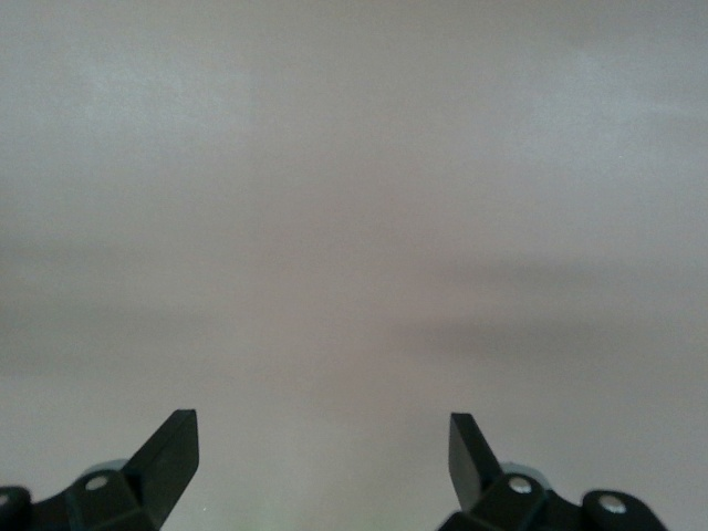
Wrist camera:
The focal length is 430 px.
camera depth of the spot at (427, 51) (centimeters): 46.1
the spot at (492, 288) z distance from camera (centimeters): 52.1
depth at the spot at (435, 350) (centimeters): 53.8
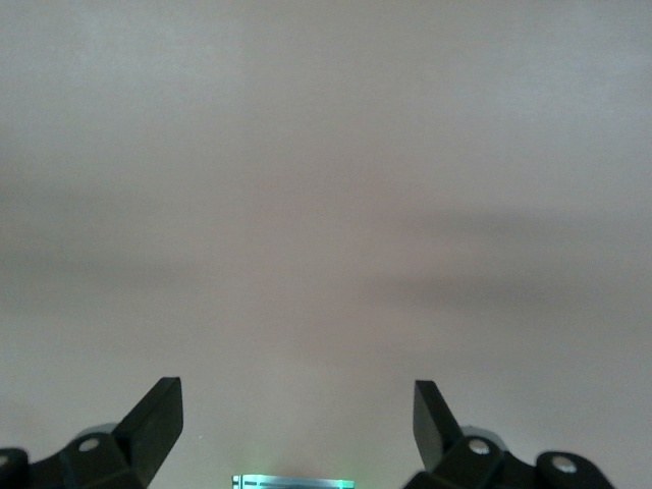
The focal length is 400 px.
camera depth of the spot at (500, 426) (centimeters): 57.9
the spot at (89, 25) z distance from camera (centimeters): 42.9
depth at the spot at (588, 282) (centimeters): 51.2
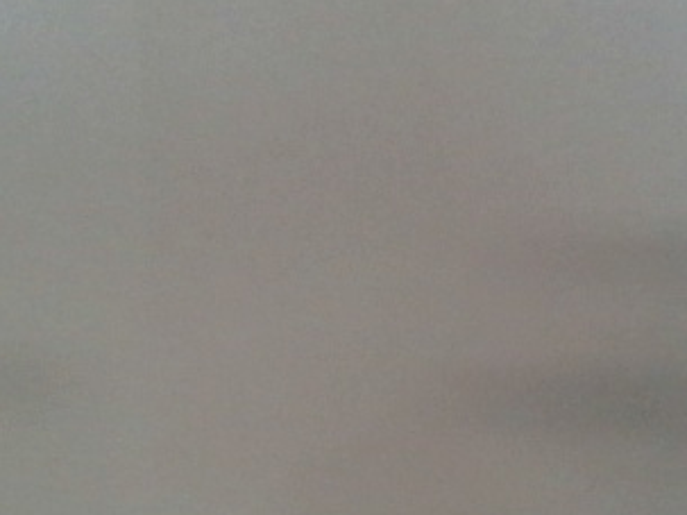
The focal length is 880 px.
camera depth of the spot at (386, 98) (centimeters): 48.7
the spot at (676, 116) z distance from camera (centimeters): 48.6
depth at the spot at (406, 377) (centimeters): 52.4
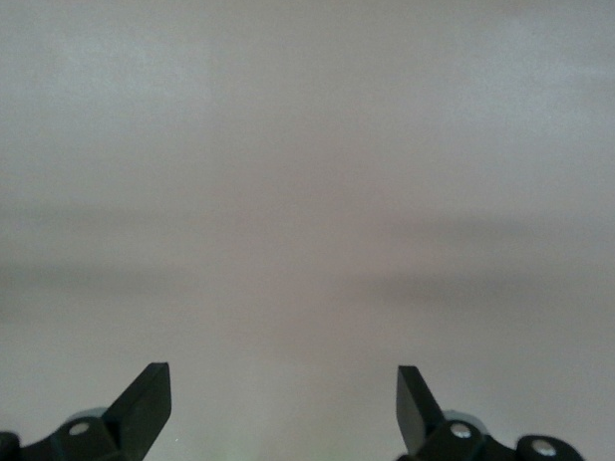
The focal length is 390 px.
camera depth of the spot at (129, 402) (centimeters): 12.1
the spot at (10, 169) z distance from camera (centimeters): 49.5
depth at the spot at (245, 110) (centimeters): 47.6
